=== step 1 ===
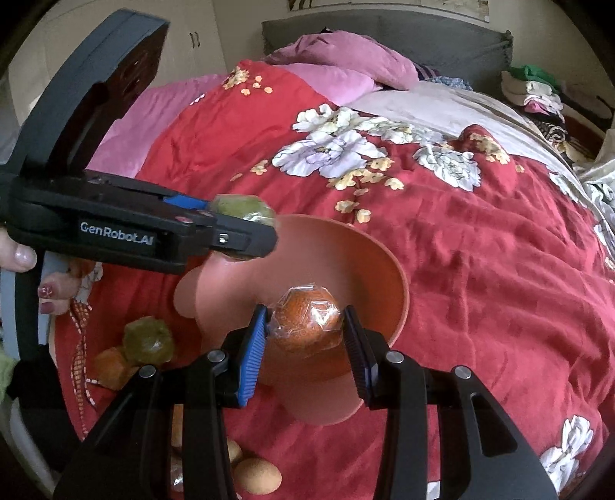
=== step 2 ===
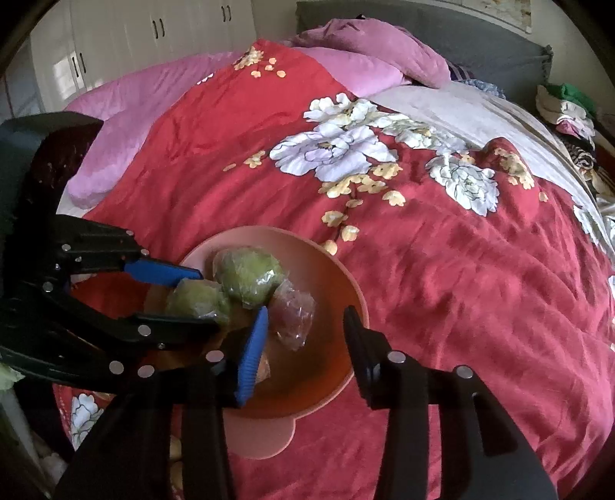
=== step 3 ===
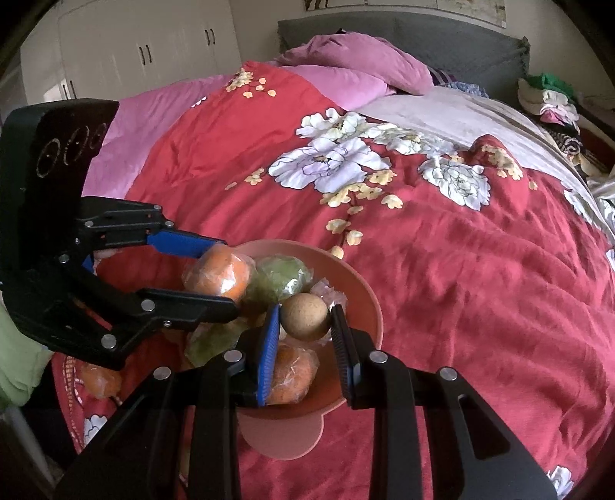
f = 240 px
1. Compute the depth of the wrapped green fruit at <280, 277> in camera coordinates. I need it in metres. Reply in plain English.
The wrapped green fruit at <280, 277> sits about 0.16 metres away.
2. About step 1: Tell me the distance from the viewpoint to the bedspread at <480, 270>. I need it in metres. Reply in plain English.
0.15 metres, roughly.
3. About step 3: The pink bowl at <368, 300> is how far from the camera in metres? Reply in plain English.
0.14 metres.
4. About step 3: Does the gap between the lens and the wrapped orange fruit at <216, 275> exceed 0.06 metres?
yep
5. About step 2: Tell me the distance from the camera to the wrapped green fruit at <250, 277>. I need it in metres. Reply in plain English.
Somewhere near 0.15 metres.
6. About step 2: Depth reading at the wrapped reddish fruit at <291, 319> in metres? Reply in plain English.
It's about 0.14 metres away.
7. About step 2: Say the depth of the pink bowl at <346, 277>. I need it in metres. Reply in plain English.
That's 0.15 metres.
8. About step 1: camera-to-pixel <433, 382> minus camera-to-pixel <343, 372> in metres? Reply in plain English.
Estimated -0.05 metres.
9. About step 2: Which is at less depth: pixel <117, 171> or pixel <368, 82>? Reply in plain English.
Pixel <117, 171> is the nearer one.
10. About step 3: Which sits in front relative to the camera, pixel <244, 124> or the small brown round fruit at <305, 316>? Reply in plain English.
Looks like the small brown round fruit at <305, 316>.
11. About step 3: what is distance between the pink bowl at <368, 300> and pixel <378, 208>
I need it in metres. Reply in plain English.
About 0.10 metres, straight-line.
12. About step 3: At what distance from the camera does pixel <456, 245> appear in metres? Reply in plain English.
Somewhere near 0.18 metres.
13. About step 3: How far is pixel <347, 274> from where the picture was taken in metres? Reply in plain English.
0.16 metres, roughly.
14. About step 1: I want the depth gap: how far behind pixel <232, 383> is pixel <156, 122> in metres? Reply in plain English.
Pixel <156, 122> sits 0.26 metres further back.
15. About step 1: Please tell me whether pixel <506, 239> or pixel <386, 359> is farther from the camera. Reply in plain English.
Pixel <506, 239> lies farther out.
